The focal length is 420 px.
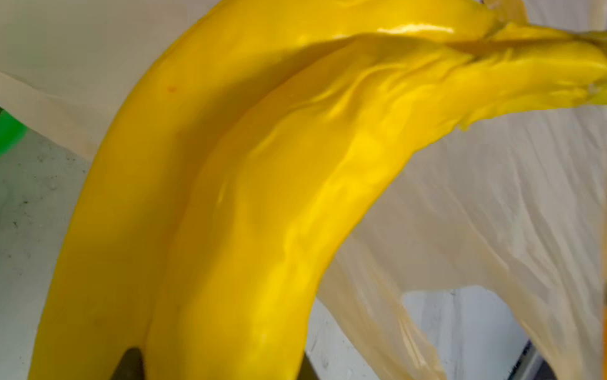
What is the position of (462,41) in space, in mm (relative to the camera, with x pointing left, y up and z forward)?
(-32, 30, 95)

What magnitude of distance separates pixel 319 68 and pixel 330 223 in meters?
0.028

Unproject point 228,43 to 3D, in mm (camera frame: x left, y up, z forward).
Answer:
(16, 28, 84)

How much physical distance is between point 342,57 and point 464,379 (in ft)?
1.418

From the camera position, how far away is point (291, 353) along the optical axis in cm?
7.7

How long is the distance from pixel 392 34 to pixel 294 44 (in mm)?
21

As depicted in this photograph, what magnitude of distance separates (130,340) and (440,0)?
0.091 meters

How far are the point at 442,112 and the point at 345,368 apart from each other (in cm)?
33.4

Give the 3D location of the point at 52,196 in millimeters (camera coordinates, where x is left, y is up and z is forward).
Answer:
(194, -6, 298)

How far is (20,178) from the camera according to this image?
288 millimetres

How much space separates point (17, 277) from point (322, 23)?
0.288 meters

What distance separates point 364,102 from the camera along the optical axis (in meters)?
0.081

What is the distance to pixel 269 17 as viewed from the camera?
85mm

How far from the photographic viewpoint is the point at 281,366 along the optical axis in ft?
0.247

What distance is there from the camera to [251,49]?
0.085m

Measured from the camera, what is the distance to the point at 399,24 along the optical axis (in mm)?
92

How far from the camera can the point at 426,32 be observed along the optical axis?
9.3cm

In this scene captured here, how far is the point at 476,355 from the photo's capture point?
0.471 meters
